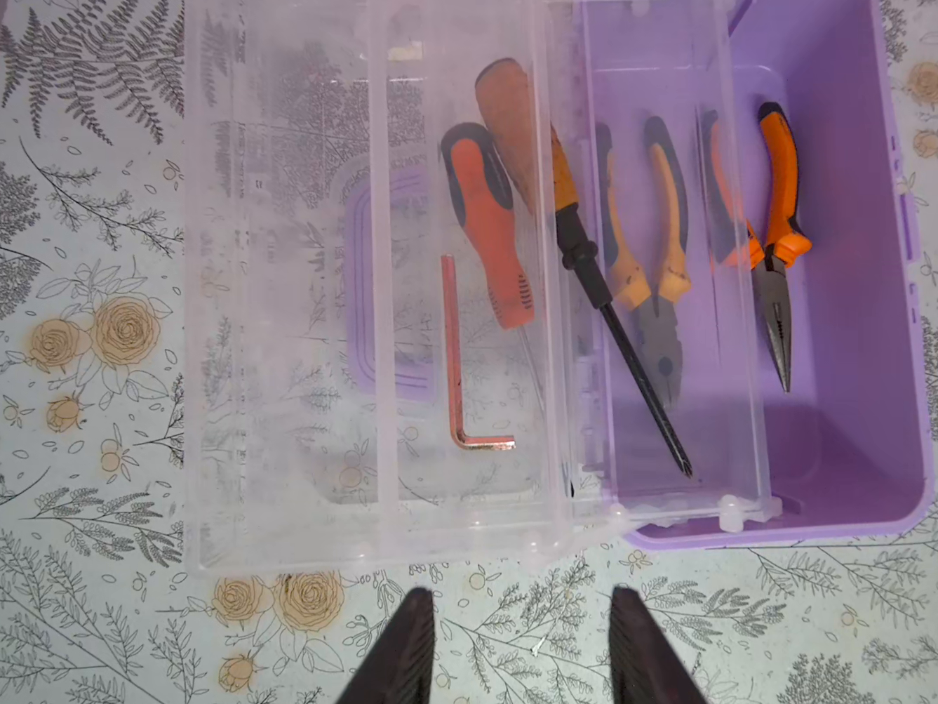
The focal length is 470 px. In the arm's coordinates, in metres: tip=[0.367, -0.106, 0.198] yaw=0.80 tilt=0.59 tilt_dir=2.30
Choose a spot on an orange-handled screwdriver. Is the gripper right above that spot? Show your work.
Orange-handled screwdriver: at (480, 188)
Where the gripper would land: (505, 476)
Offset right in the picture ≈ -0.012 m
Offset up in the picture ≈ 0.125 m
Picture right, in the arm's axes = (cos(yaw), sin(yaw)) = (cos(0.80), sin(0.80)) = (0.697, 0.717)
Picture up, in the arm's axes = (-sin(yaw), cos(yaw)) = (-0.717, 0.697)
Move = offset right × picture right + offset up × picture up = -0.012 × (0.697, 0.717) + 0.125 × (-0.717, 0.697) = (-0.098, 0.079) m
New position = tip + move = (0.367, -0.106) + (-0.098, 0.079) = (0.269, -0.027) m
Distance to move = √((-0.098)² + 0.079²) = 0.126 m
Lined up (within 0.02 m)? 0.126 ≥ 0.02, so no
